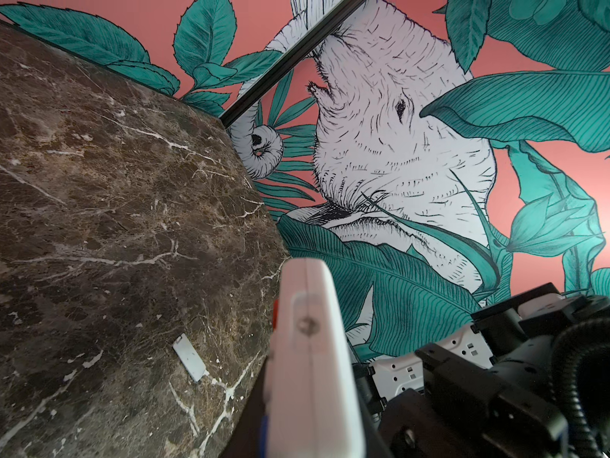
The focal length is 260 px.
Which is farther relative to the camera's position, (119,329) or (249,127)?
(249,127)

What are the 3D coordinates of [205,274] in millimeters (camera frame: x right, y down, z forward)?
(-179, 76, 461)

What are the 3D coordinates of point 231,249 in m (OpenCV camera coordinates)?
(-0.159, 0.040, 0.557)

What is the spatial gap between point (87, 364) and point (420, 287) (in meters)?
0.744

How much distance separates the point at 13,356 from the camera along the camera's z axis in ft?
0.745

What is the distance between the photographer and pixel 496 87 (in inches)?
25.05

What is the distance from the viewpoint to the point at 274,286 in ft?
2.062

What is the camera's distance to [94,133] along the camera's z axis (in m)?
0.401

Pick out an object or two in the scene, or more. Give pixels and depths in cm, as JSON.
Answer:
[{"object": "small flat white cover", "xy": [190, 357], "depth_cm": 36.2}]

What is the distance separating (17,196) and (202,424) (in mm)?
333

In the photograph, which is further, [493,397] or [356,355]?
[356,355]

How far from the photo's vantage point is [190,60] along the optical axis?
623 millimetres

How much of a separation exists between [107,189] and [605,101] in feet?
3.296

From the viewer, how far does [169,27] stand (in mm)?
532

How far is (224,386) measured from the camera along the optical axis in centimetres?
39.1

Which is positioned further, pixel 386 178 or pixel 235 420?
pixel 386 178

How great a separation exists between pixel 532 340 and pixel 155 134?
2.075 ft

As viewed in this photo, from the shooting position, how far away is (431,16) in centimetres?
66.9
